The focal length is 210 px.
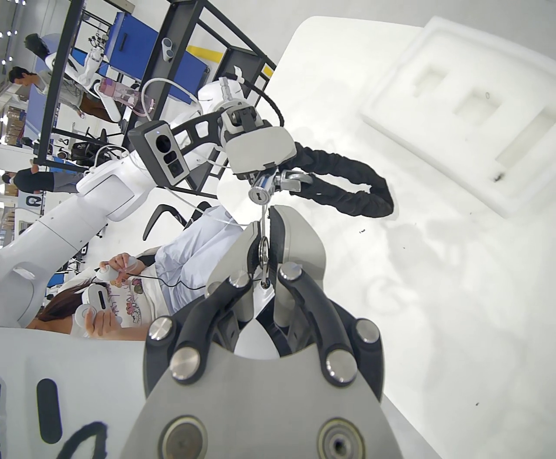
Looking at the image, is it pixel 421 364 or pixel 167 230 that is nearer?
pixel 421 364

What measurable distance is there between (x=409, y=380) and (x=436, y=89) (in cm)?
50.9

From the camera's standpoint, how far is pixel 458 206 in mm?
325

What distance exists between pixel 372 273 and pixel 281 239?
362 millimetres

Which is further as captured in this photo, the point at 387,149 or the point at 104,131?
the point at 104,131

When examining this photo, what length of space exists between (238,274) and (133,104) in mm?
1170

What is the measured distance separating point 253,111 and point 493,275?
16.36 inches

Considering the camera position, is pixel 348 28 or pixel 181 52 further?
pixel 181 52

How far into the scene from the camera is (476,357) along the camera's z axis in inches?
11.32

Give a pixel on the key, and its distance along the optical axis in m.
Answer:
(263,244), 0.122 m

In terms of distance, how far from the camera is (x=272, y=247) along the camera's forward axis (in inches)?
4.69

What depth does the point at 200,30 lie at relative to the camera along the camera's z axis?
80.49 inches

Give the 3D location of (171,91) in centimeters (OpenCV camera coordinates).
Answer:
(-91.5, -115.9, 182.7)

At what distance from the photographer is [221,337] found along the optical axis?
7.2 cm

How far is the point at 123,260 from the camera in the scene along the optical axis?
2.714ft

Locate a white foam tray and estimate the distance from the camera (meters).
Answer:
(456, 109), 0.312 meters

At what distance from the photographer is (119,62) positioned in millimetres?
1491

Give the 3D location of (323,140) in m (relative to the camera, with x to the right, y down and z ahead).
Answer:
(0.121, -0.187, 0.487)

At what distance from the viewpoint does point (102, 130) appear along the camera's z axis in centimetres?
325.0
